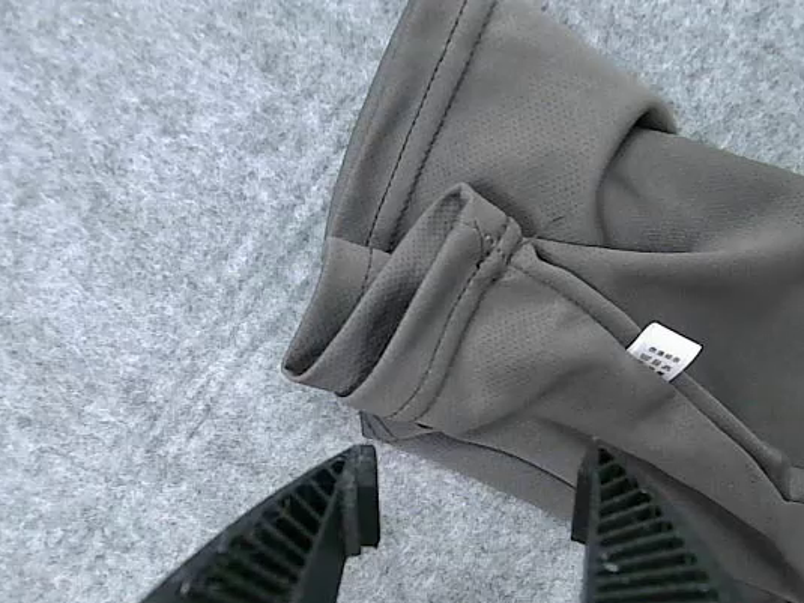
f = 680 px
To pick up the small white label seen at (661, 354), how wide is it across? A rough figure will do. Answer in a sentence.
Answer: It measures about 1 cm.
